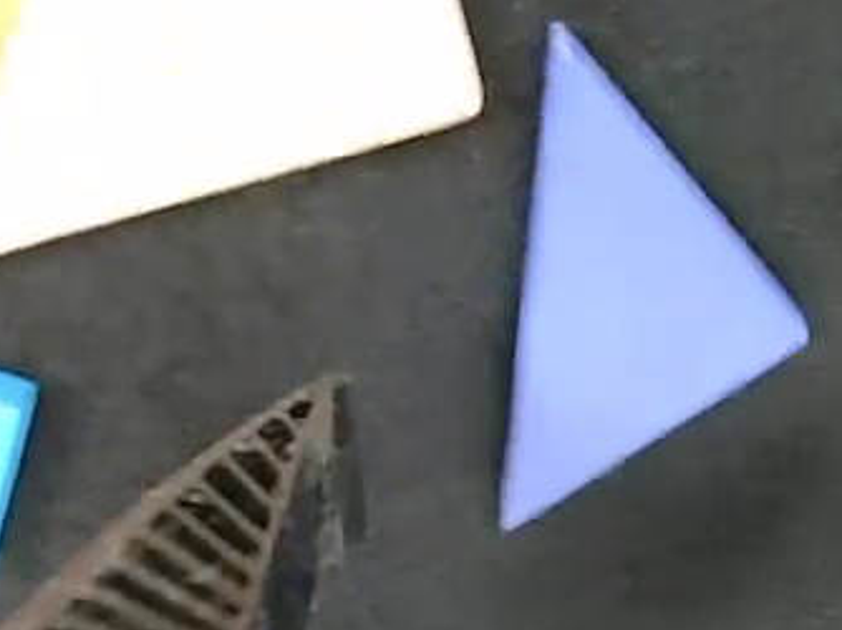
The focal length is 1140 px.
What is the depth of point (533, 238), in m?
0.138
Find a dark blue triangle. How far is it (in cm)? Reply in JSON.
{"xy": [628, 291], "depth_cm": 13.9}
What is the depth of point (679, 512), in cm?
16.3
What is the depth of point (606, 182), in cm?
13.4
